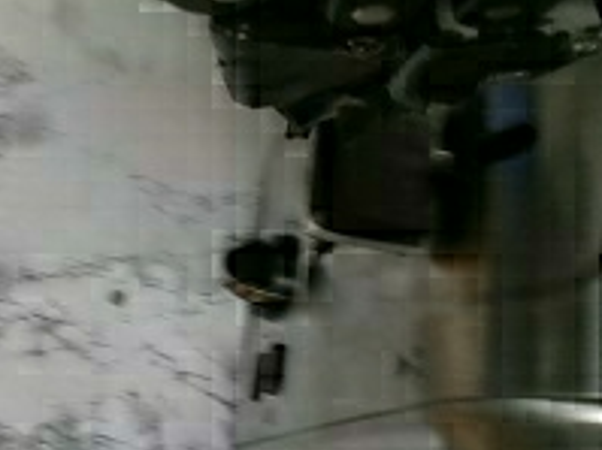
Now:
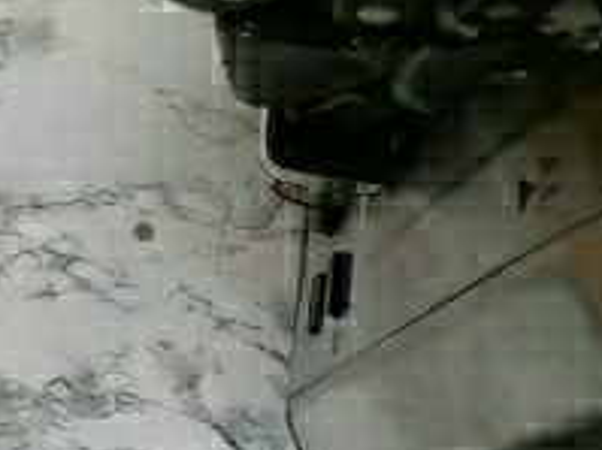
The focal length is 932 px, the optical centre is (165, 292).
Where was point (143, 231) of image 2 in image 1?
[117, 297]
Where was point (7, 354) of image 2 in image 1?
[3, 404]
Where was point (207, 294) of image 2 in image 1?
[168, 351]
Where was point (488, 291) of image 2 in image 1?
[376, 424]
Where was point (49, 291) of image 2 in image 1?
[39, 350]
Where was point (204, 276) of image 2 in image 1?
[166, 335]
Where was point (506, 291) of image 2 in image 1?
[387, 428]
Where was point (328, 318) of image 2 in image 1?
[264, 393]
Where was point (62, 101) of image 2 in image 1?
[47, 186]
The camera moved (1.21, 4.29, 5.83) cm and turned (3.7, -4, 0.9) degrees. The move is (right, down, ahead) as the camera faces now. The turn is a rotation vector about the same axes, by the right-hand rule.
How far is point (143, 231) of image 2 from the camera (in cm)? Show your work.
Match in image 1: (117, 297)
Lens distortion: small
With the camera's turn undone = (117, 297) rotated by (-3.7, 4, -0.9) degrees = (183, 358)
Shift in y = 358 − 231 = 127 px
Pixels from centre = 358 − 292 = 66 px
Depth = (focal length × move down − pixels from centre × move ahead) ÷ shift = (932 × 4.29 − 66 × 5.83) ÷ 127 = (3998.28 − 384.78) ÷ 127 = 3613.5 ÷ 127 = 28.5 cm
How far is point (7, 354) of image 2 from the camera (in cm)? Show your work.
Match in image 1: (3, 404)
Lens distortion: small
With the camera's turn undone = (3, 404) rotated by (-3.7, 4, -0.9) degrees = (70, 466)
Shift in y = 466 − 354 = 112 px
Pixels from centre = 466 − 292 = 174 px
Depth = (focal length × move down − pixels from centre × move ahead) ÷ shift = (932 × 4.29 − 174 × 5.83) ÷ 112 = (3998.28 − 1014.42) ÷ 112 = 2983.86 ÷ 112 = 26.6 cm
